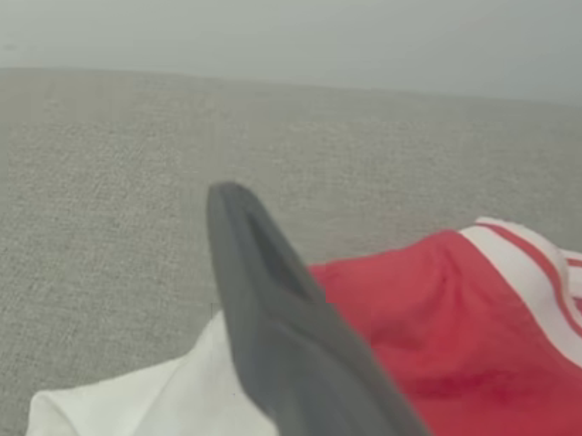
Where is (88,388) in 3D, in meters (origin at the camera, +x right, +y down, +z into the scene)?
(-0.068, 0.059, 0.234)

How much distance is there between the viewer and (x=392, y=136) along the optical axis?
1.326 ft

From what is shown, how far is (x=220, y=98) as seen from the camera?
1.453 ft

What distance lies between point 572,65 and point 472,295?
1.601 ft

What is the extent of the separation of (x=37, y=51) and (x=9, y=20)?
4.4 cm

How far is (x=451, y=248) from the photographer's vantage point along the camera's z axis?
0.765 ft

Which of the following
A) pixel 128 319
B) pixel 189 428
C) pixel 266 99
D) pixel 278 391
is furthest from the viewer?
pixel 266 99

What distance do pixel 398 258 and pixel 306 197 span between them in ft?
0.393

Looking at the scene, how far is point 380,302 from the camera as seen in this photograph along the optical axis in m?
0.222

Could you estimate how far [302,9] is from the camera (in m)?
0.640

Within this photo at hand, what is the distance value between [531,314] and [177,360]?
0.360 ft

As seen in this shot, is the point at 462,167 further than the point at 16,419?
Yes

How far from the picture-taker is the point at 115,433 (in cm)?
21.6

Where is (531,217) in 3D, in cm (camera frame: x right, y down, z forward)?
(10.1, -0.2, 34.3)

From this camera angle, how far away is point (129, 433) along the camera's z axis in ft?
0.703

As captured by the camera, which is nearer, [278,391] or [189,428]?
[278,391]

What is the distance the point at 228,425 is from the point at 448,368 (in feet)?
0.211

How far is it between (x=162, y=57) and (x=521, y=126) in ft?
1.209

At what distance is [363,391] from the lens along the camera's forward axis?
76mm

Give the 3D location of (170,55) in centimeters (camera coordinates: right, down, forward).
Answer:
(-11.6, -16.0, 67.5)

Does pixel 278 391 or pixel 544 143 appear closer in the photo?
pixel 278 391

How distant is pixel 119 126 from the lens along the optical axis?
404 millimetres

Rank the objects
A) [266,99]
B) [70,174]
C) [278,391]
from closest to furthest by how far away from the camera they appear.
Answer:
[278,391]
[70,174]
[266,99]
